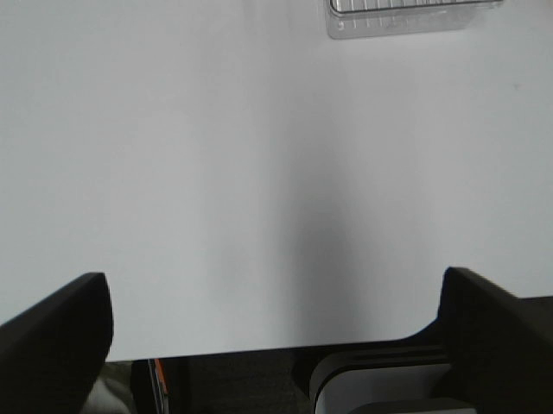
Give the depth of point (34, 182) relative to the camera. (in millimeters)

340 mm from the camera.

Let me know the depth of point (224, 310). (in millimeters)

It's 328 mm away.

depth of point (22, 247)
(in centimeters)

The depth is 33.3 cm.

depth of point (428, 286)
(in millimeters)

The depth is 332 mm.

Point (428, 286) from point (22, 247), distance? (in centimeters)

It's about 31.6 cm.

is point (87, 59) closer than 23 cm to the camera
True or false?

False.

